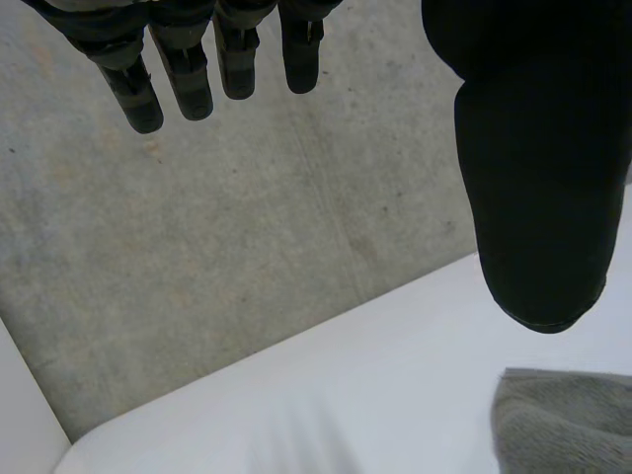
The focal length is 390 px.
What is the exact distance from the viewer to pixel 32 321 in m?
0.63

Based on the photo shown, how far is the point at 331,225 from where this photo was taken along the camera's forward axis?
0.72 metres

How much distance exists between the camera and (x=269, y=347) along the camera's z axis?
715mm

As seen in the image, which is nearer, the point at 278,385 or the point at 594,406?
the point at 594,406

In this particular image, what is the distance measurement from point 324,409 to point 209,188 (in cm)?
40.7

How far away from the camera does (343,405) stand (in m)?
0.46

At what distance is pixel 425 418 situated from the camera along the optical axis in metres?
0.38

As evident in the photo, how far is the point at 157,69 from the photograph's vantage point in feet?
2.08

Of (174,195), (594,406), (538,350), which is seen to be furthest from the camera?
(174,195)

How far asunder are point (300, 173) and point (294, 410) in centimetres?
39.7

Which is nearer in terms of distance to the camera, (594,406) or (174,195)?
(594,406)

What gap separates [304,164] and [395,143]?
17.9 centimetres

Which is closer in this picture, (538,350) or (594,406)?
(594,406)

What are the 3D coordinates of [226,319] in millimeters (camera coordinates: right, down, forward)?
(-162, 142, 695)

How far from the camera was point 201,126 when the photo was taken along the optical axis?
0.66 meters

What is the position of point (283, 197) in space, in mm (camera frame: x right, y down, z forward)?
(-59, -76, 697)

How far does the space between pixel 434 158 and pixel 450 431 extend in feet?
1.74

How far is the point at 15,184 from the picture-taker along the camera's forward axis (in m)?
0.61

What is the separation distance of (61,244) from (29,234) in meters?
0.05

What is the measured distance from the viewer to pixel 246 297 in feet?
2.29

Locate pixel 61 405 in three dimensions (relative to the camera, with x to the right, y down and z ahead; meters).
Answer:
(-0.431, 0.279, 0.648)

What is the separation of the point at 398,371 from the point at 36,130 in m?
0.65

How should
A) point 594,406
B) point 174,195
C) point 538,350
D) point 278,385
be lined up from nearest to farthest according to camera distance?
point 594,406
point 538,350
point 278,385
point 174,195
